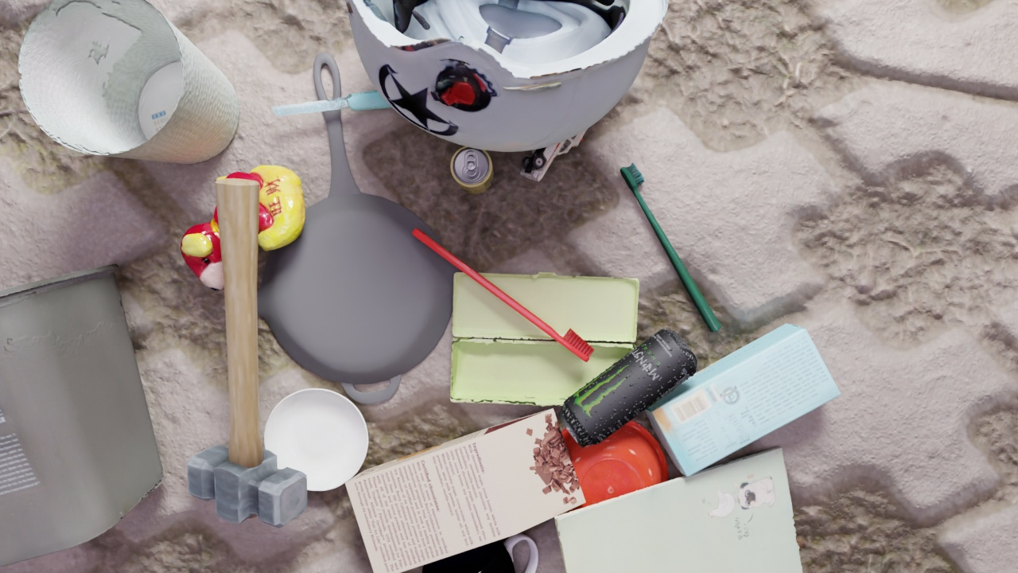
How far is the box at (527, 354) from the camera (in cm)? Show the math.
Endpoints: (452, 338), (637, 338)
Physical size ≈ 18.6 cm
Size in pixels = 637 − 452 = 185 px
Focal length ≈ 730 px
Depth = focal length × physical size ÷ size in pixels = 730 × 18.6 ÷ 185 = 73.4 cm
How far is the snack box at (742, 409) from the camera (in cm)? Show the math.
Endpoints: (660, 441), (820, 355)
Physical size ≈ 18.0 cm
Size in pixels = √((820 − 660)² + (441 − 355)²) = 182 px
Depth = focal length × physical size ÷ size in pixels = 730 × 18.0 ÷ 182 = 72.2 cm
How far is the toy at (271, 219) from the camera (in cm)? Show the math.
Endpoints: (182, 257), (300, 179)
Physical size ≈ 13.7 cm
Size in pixels = √((300 − 182)² + (257 − 179)²) = 141 px
Depth = focal length × physical size ÷ size in pixels = 730 × 13.7 ÷ 141 = 70.9 cm
